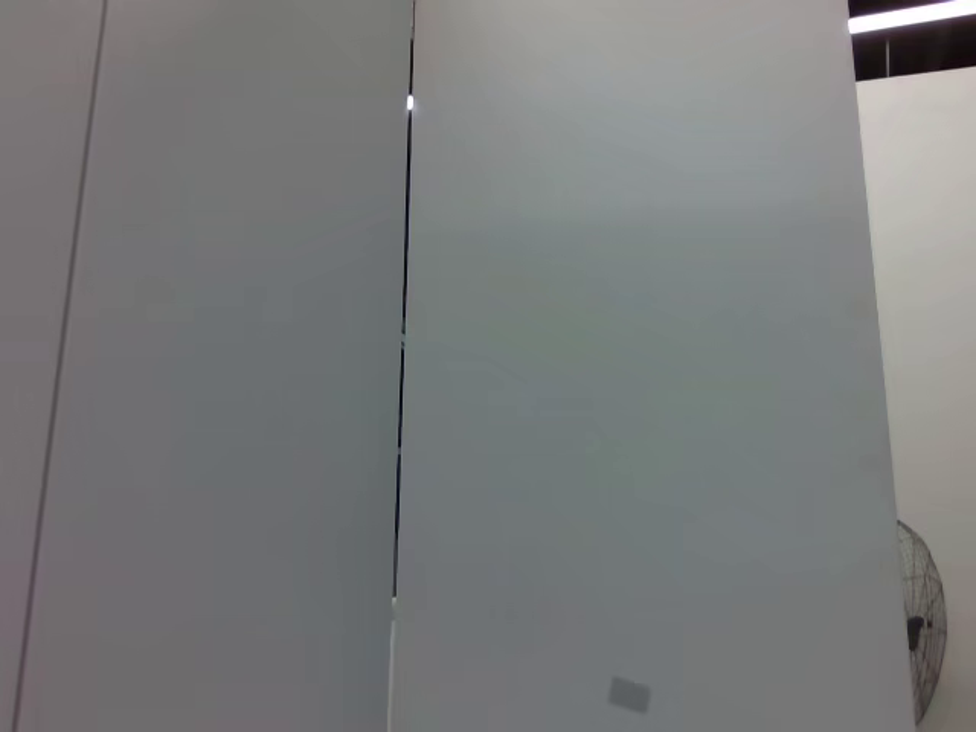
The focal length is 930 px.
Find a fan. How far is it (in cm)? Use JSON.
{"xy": [923, 593], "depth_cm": 236.8}
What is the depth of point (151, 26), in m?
0.535
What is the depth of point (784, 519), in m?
0.712
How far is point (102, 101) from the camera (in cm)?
49.3
